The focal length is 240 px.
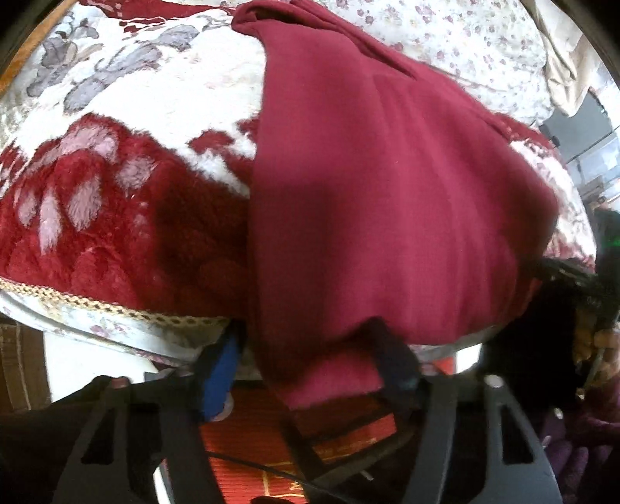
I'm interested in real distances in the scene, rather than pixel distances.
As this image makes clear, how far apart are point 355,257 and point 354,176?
3.9 centimetres

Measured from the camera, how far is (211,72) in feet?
0.360

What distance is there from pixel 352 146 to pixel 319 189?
0.095ft

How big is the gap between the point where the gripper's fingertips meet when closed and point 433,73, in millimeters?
353

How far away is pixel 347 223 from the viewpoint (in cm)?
11.0

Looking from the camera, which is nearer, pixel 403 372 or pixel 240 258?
pixel 403 372

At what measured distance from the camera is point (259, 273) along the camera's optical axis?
0.345 ft

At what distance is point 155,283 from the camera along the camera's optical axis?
9.6cm

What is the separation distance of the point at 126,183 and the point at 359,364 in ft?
0.476

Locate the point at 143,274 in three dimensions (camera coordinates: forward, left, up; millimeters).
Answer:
(92, 76, -7)

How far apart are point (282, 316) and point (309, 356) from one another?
0.082 feet

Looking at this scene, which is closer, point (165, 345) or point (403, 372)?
point (403, 372)

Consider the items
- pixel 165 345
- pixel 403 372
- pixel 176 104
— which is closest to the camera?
pixel 403 372

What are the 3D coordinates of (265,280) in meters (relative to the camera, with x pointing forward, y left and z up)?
(0.106, 0.018, -0.009)

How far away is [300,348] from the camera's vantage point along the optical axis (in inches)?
4.32

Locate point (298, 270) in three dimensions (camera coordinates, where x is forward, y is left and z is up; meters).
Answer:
(0.108, 0.004, -0.005)

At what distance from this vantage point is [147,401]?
55 millimetres

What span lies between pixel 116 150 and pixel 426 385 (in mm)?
164

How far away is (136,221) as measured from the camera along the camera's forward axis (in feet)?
0.275

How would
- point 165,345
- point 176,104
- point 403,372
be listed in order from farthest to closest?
point 165,345 > point 176,104 > point 403,372

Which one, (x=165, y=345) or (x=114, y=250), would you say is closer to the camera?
(x=114, y=250)

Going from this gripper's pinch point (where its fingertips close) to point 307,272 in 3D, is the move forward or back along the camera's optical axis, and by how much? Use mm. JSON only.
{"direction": "back", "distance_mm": 22}

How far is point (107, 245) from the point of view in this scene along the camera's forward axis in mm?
79

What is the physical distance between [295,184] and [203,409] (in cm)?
10.0

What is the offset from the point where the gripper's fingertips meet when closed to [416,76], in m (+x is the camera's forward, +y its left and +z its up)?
(0.062, -0.127, 0.247)

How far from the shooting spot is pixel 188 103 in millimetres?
98

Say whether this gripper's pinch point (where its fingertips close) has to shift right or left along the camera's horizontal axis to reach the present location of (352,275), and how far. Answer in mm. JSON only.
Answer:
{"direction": "right", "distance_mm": 22}
